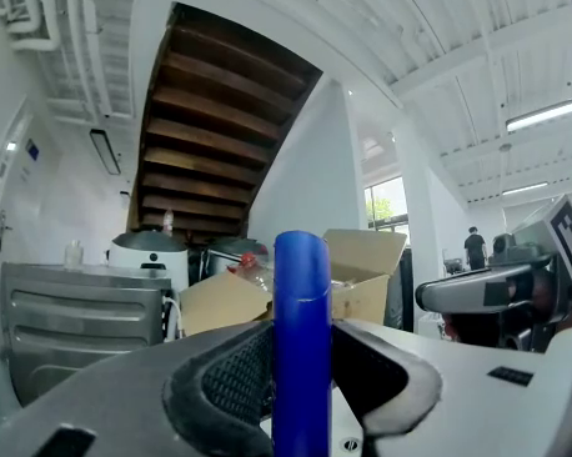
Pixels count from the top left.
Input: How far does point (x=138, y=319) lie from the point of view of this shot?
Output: 40.4 cm
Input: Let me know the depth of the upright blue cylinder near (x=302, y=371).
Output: 7.6 cm
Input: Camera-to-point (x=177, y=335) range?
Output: 48.4 cm
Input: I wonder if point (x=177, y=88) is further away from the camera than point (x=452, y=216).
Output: no
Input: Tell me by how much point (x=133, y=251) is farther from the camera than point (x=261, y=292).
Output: 41.9 cm
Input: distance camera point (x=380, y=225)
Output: 461.8 cm
